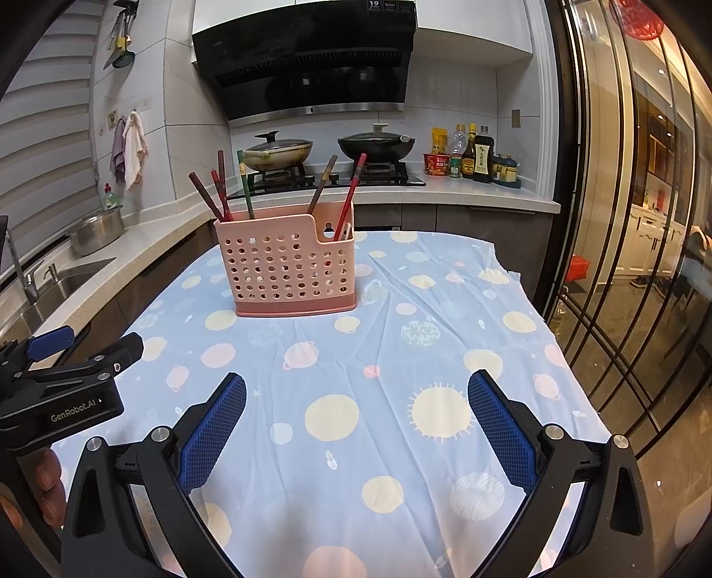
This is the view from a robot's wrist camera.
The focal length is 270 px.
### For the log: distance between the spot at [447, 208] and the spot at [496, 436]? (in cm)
~90 cm.

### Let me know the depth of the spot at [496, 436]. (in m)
~0.08 m.

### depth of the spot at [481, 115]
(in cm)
~113 cm.

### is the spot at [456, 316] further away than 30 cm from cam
Yes.

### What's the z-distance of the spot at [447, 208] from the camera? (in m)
~0.87 m.

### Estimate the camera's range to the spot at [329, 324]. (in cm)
~37 cm.

